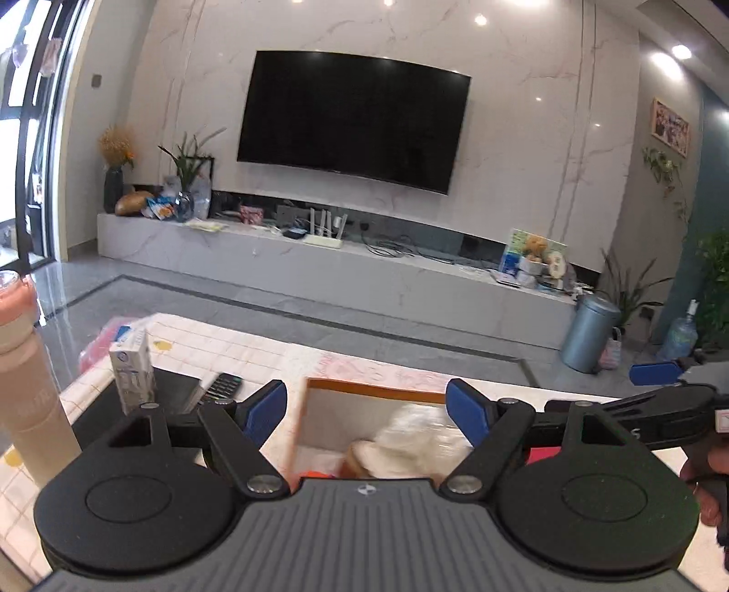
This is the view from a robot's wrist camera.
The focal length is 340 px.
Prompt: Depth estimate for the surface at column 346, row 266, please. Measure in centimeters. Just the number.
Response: 173.0

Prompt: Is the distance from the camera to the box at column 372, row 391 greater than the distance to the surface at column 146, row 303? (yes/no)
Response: no

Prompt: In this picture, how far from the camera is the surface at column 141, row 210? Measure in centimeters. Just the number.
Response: 174.3

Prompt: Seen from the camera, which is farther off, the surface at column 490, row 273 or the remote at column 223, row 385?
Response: surface at column 490, row 273

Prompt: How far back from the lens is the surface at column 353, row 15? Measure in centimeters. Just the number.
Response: 140.1

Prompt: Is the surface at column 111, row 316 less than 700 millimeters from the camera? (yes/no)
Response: no

